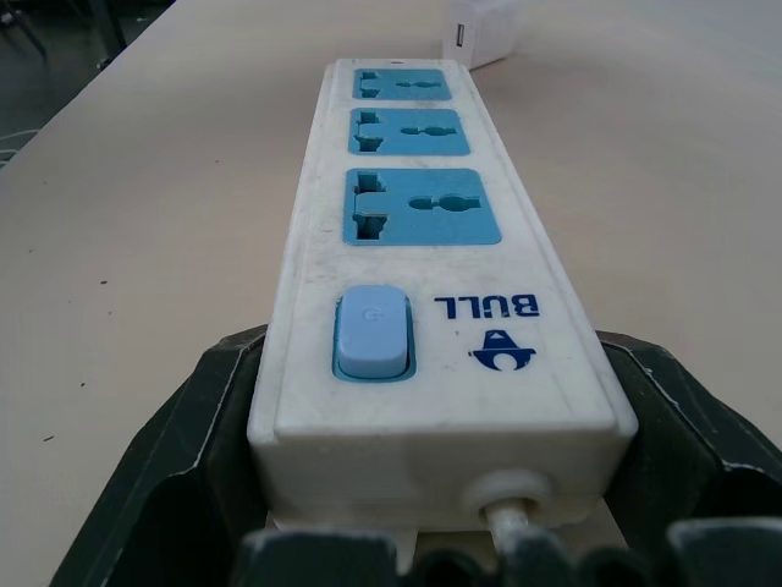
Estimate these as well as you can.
range to the power strip: 67 mm.
the switch aperture needed: 10 mm.
range to the switch: 69 mm.
